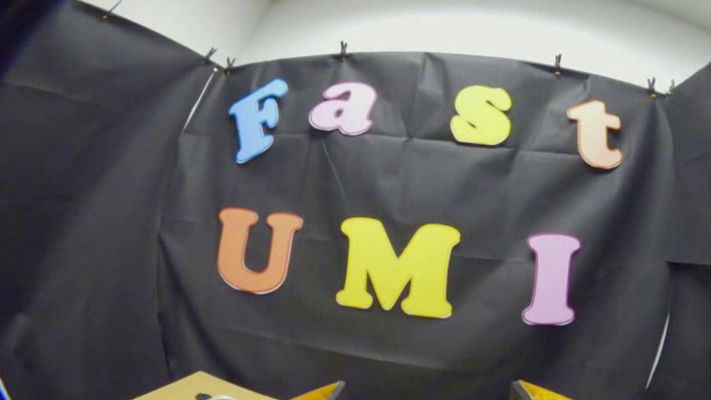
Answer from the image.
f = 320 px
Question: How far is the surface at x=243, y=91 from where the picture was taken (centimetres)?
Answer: Close to 127.1 cm.

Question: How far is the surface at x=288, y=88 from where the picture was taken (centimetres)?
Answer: Close to 121.0 cm.

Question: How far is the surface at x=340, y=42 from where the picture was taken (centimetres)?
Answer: Close to 122.4 cm.

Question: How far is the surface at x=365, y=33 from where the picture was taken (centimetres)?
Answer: Close to 127.4 cm.

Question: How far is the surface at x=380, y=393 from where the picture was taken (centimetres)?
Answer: Close to 79.8 cm.

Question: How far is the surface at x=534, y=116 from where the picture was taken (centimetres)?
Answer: Close to 93.3 cm.

